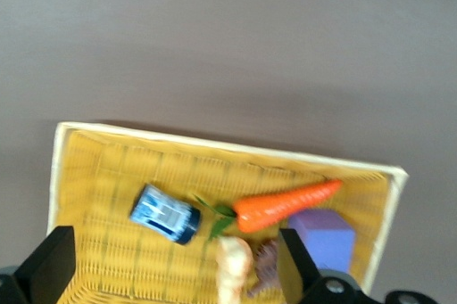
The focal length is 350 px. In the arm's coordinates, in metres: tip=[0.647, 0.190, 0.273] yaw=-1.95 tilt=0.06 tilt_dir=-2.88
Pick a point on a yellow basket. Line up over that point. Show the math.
Yellow basket: pixel (134, 275)
Spot straight below the gripper: (184, 137)
Gap right in the picture ~ -0.072 m
Gap up in the picture ~ -0.211 m
Picture right, in the arm's axes = (cos(yaw), sin(yaw)) = (cos(-1.95), sin(-1.95)) = (-0.370, -0.929)
Picture up, in the arm's axes = (-sin(yaw), cos(yaw)) = (0.929, -0.370)
Move = gap right * picture right + gap up * picture up = -0.072 * (-0.370, -0.929) + (-0.211) * (0.929, -0.370) = (-0.169, 0.145) m
Target = tip + move = (0.647, 0.190) + (-0.169, 0.145) = (0.478, 0.335) m
Length of the move = sqrt((-0.169)**2 + 0.145**2) = 0.223 m
Lined up to begin with (within 0.02 m)? 0.223 >= 0.02, so no
